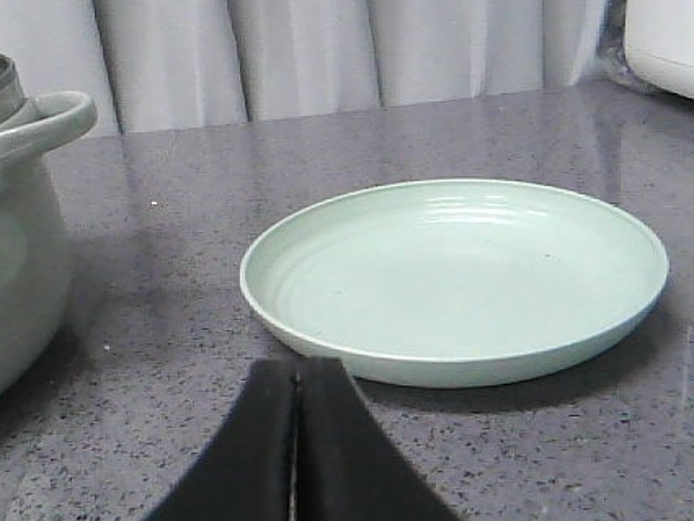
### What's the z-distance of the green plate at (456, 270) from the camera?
42.8 cm

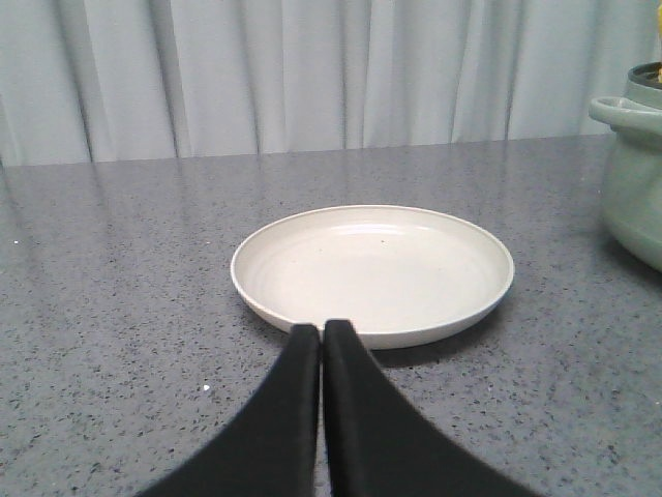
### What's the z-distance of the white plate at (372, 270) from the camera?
39.4 cm

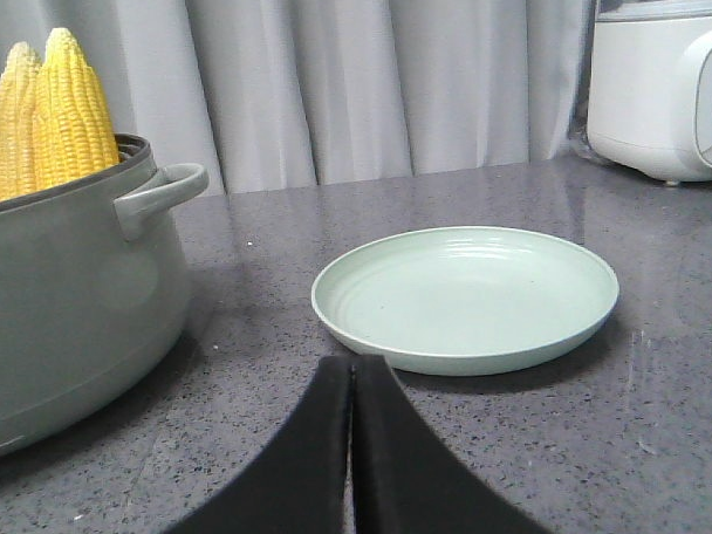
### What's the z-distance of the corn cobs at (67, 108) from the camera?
37.2 cm

